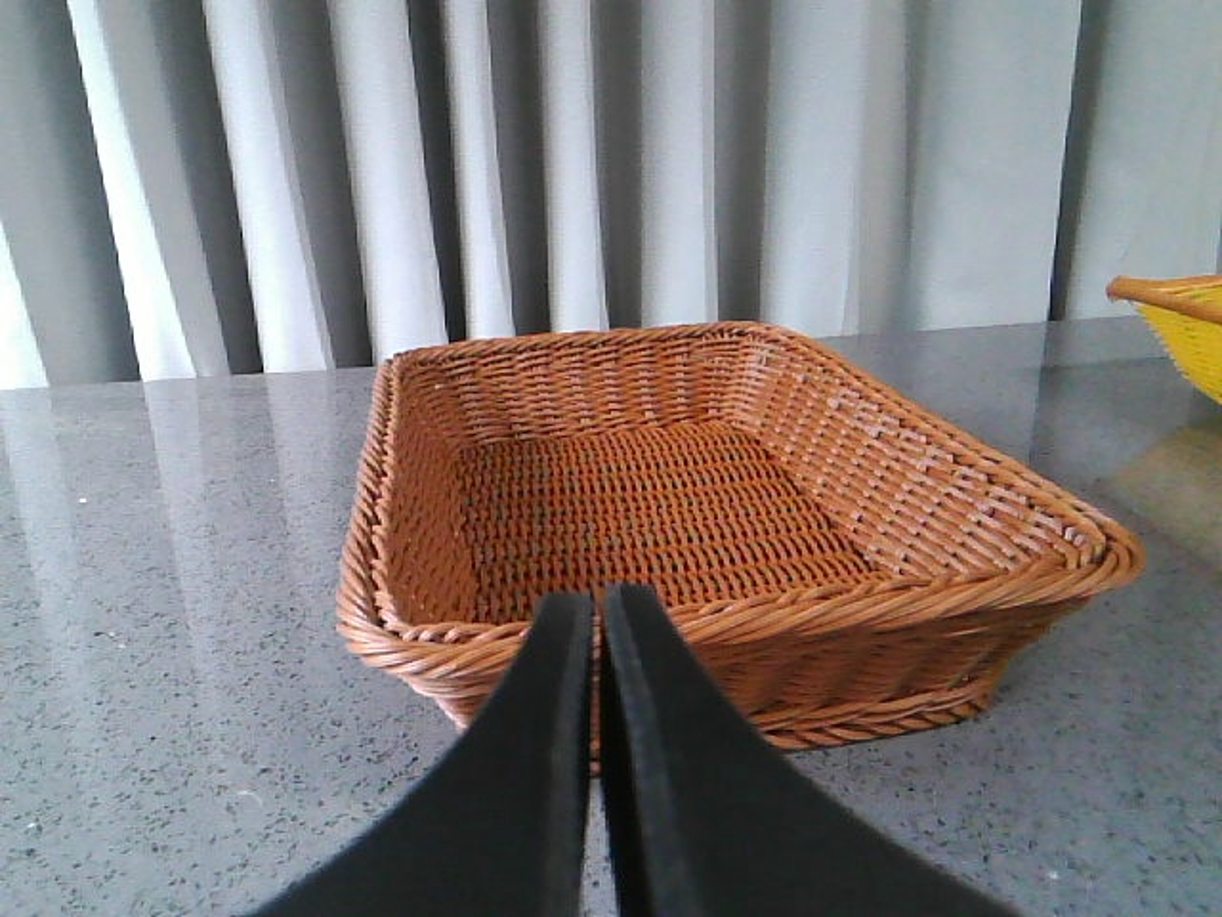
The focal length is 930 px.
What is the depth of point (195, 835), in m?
0.271
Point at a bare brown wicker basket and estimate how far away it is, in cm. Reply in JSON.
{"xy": [919, 554], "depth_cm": 36.8}
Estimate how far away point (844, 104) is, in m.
0.732
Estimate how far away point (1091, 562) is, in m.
0.276
